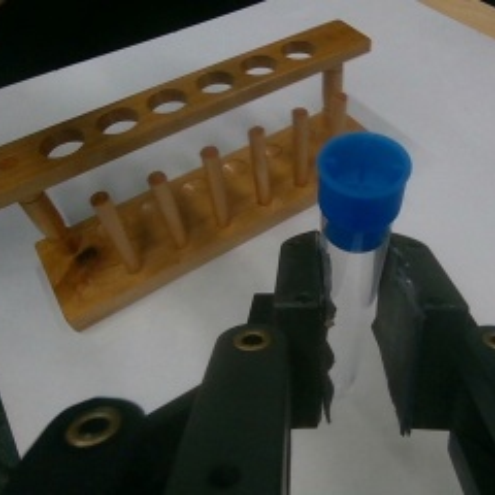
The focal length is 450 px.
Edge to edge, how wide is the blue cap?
1.1 cm.
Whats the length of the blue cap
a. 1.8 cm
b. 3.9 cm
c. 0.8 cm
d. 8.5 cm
a. 1.8 cm
